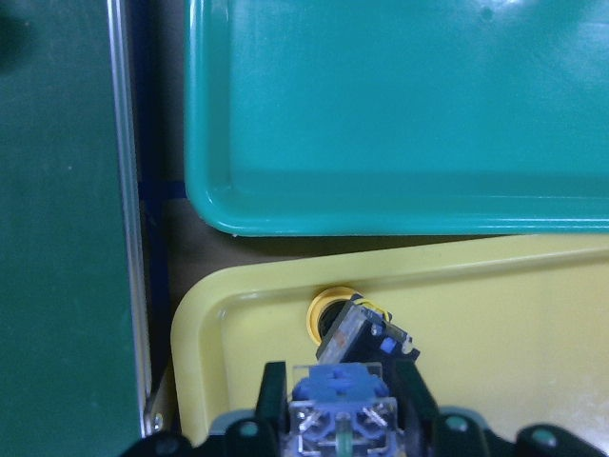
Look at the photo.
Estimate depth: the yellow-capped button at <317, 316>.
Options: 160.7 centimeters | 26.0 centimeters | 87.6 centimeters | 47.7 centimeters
26.0 centimeters

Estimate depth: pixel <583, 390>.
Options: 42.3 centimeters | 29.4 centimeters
29.4 centimeters

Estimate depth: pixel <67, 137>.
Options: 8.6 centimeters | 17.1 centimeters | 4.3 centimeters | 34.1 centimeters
17.1 centimeters

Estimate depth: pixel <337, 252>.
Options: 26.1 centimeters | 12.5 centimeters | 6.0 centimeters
26.1 centimeters

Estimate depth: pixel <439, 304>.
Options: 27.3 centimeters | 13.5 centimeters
27.3 centimeters

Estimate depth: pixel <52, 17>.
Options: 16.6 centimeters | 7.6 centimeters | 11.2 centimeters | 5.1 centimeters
16.6 centimeters

